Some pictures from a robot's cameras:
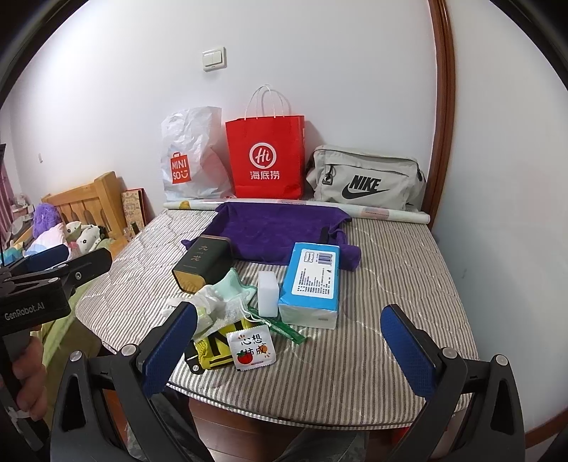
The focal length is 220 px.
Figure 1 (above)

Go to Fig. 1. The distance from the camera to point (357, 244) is 21 in.
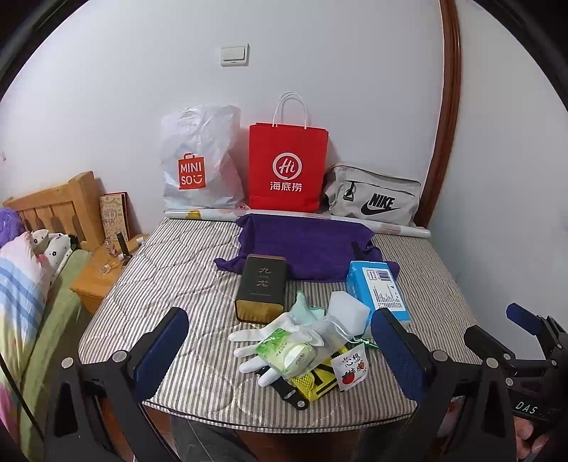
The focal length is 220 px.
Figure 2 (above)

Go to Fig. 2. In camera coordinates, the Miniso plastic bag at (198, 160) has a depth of 21 in.
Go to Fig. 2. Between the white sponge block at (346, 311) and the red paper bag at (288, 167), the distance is 17 in.
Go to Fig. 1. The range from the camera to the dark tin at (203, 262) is 15 in.
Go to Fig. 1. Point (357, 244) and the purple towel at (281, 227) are 8 in apart.
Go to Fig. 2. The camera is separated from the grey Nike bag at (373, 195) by 25 in.
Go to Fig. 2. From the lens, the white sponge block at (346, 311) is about 13 in away.
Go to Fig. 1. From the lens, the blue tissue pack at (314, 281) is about 14 in away.
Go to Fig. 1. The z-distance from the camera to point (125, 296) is 15 in.
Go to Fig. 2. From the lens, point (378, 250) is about 20 in away.
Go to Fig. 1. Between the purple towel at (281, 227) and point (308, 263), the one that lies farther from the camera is the purple towel at (281, 227).
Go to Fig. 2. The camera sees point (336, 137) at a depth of 26 in.
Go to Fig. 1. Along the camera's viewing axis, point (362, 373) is 11 in out.
